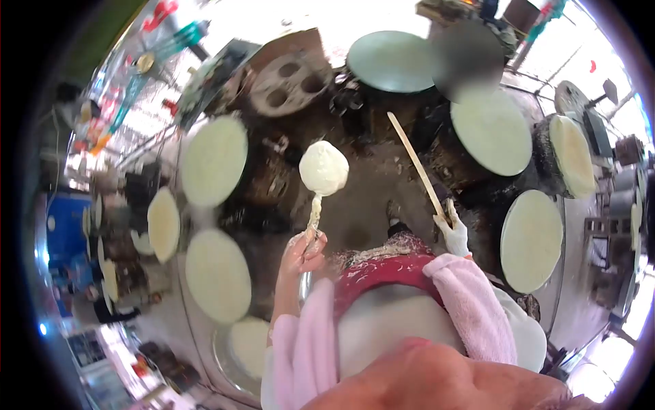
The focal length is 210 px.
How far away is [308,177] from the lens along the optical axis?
0.44 metres

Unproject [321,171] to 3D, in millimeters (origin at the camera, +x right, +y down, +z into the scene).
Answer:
(-46, -98, 431)

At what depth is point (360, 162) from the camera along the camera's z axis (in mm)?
1472

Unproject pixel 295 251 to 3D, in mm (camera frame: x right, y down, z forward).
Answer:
(-85, 59, 362)

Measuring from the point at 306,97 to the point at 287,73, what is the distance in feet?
0.64

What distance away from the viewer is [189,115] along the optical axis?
29.09 inches

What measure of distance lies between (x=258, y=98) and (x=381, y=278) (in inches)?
33.73

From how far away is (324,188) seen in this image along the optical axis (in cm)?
43.6

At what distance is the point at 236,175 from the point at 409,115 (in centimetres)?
77.4

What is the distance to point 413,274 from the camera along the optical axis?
301 mm

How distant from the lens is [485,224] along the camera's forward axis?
29.63 inches

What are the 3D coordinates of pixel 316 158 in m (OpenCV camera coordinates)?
(-0.056, -0.124, 0.428)

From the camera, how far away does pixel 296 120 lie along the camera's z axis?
2.582 feet

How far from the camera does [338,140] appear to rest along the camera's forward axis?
1100mm

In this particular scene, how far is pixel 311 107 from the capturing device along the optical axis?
717mm
